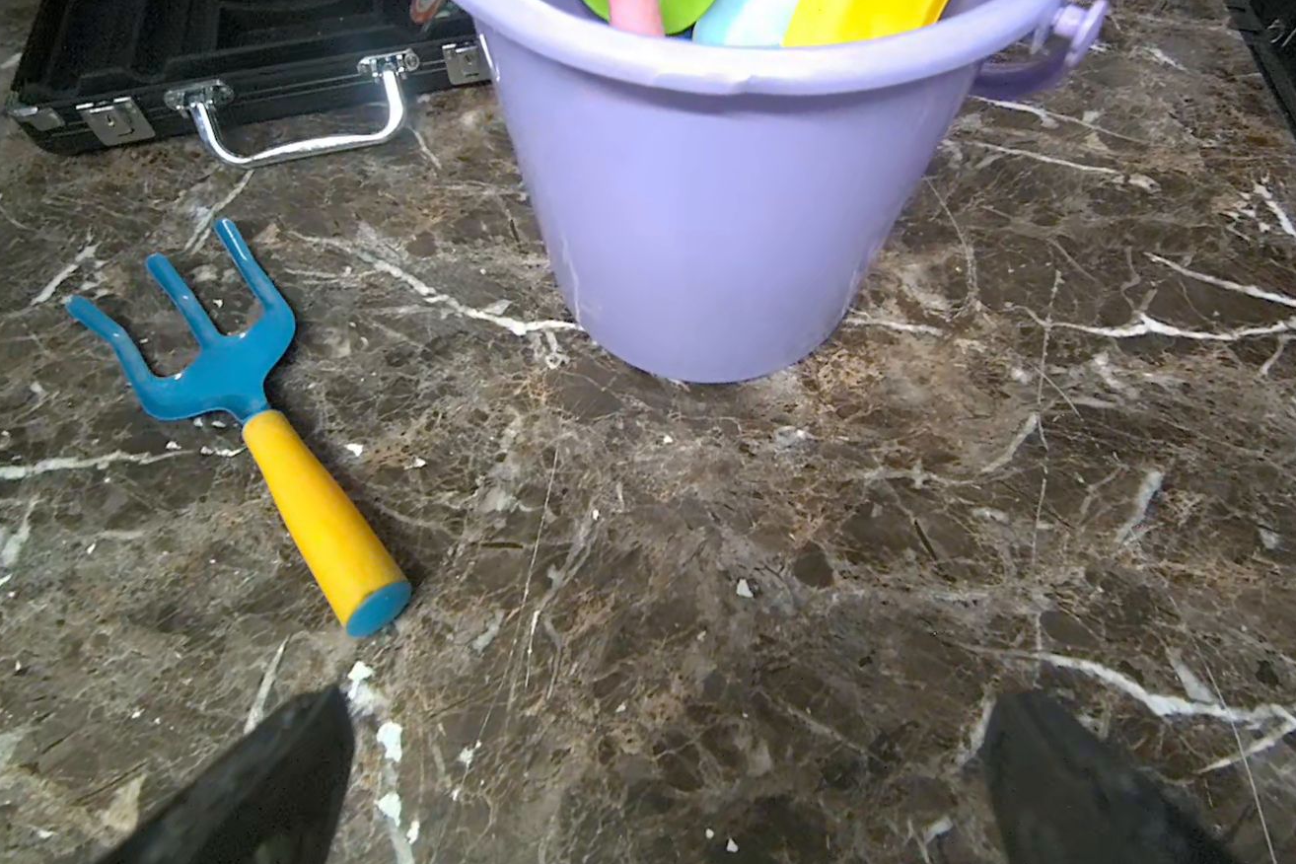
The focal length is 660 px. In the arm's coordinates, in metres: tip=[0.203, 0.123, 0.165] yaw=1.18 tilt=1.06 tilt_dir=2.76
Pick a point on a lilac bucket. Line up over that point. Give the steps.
Lilac bucket: pixel (724, 172)
Going straight down, the gripper lands at: (670, 782)
Gap right in the picture ≈ 0.016 m
Gap up in the picture ≈ 0.130 m
Picture right, in the arm's axes = (cos(yaw), sin(yaw)) = (cos(1.18), sin(1.18)) = (0.381, 0.925)
Picture up, in the arm's axes = (-sin(yaw), cos(yaw)) = (-0.925, 0.381)
Move = gap right · picture right + gap up · picture up = 0.016 · (0.381, 0.925) + 0.130 · (-0.925, 0.381) = (-0.114, 0.064) m
Goal = tip + move = (0.203, 0.123) + (-0.114, 0.064) = (0.089, 0.187) m
Distance to move = √((-0.114)² + 0.064²) = 0.131 m
Lined up already (within 0.02 m)? 0.131 ≥ 0.02, so no
